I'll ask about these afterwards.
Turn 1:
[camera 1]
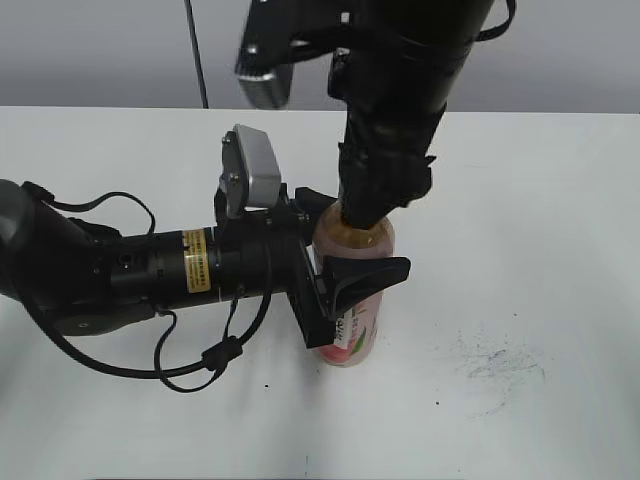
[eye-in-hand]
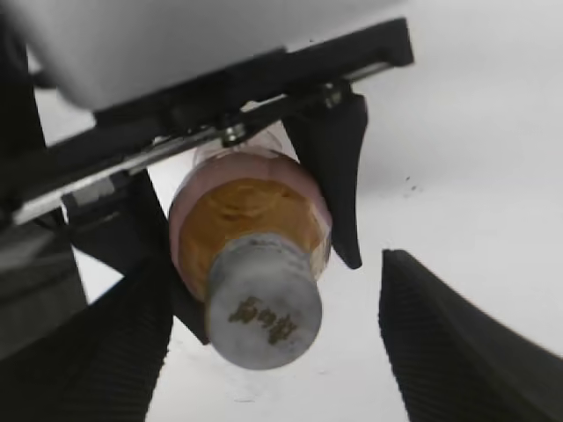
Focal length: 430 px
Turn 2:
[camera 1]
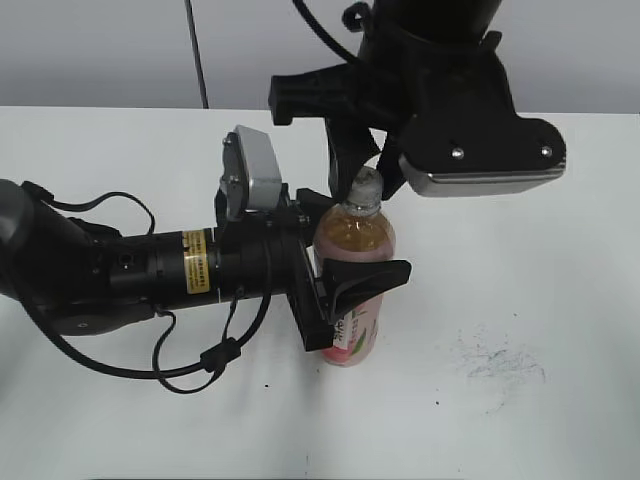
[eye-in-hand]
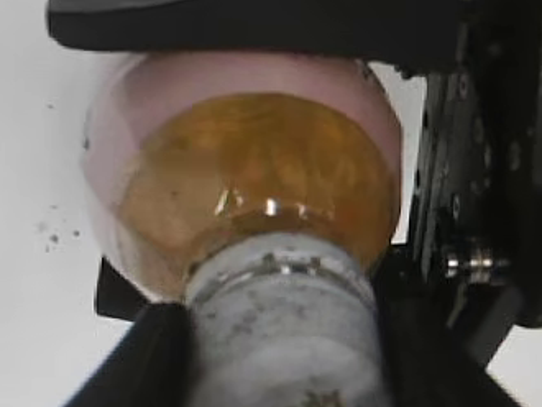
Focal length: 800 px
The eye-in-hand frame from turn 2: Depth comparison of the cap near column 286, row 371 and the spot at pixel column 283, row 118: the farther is the spot at pixel column 283, row 118.
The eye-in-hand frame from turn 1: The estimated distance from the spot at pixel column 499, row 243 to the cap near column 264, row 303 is 30.5 cm.
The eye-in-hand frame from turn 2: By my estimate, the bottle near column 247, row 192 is 12.6 cm from the camera.
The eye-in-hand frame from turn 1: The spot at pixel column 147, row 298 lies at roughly 9.7 cm from the camera.
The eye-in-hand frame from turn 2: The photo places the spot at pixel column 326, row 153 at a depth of 13.1 cm.
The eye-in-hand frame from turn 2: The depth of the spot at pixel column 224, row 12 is 13.3 cm.
